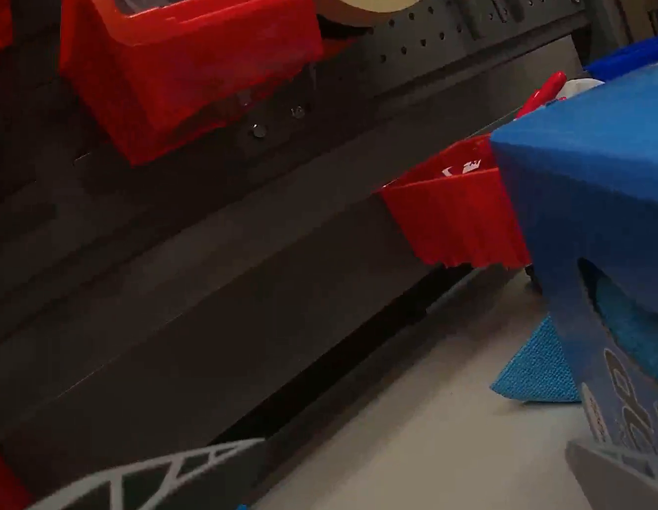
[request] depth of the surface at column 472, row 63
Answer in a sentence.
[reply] Its depth is about 0.475 m.
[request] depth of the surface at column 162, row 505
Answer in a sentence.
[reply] Its depth is about 0.077 m.
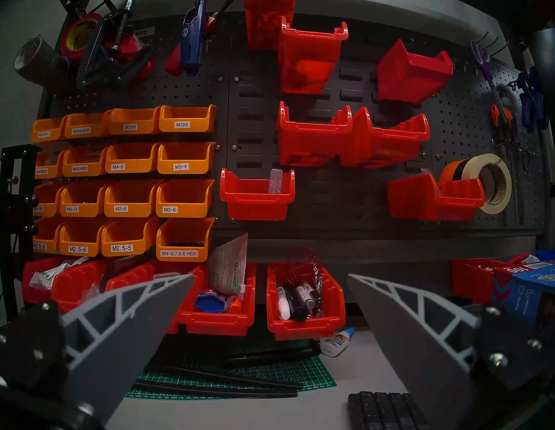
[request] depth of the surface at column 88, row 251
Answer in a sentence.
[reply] Its depth is about 0.382 m.
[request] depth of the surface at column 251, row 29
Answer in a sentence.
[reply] Its depth is about 0.401 m.
